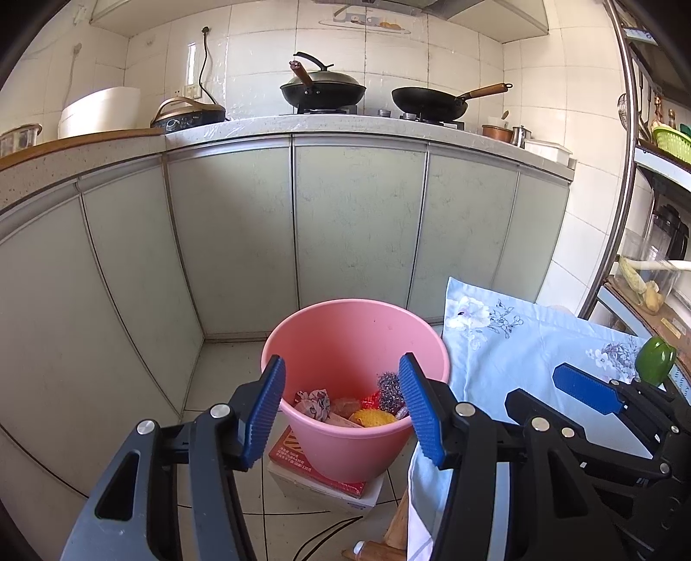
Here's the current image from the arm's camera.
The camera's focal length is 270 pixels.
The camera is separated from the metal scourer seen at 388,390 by 39.5 cm.
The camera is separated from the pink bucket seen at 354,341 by 42.8 cm.
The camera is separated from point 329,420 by 39.3 cm.
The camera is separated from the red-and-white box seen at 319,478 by 37.3 cm.
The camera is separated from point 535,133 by 91.2 cm.
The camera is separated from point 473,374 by 28.6 cm.
